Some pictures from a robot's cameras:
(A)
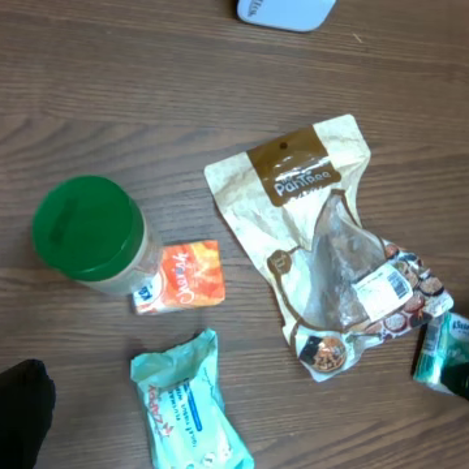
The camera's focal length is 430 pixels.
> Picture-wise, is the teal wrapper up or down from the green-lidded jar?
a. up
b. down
b
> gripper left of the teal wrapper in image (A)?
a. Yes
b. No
b
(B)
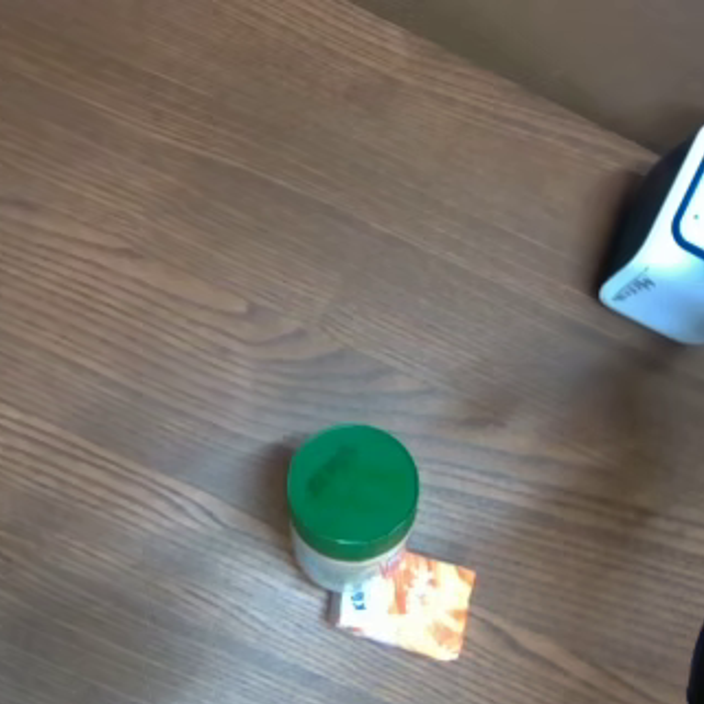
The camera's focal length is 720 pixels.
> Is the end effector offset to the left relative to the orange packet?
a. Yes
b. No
a
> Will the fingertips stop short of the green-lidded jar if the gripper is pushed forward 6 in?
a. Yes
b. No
a
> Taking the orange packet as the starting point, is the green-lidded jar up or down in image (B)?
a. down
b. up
b
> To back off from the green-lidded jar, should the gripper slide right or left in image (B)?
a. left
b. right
a
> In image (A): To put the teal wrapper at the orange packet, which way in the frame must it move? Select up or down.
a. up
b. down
a
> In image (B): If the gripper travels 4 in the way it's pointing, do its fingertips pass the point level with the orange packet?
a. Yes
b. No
b
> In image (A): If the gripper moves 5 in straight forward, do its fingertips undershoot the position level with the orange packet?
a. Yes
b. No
a
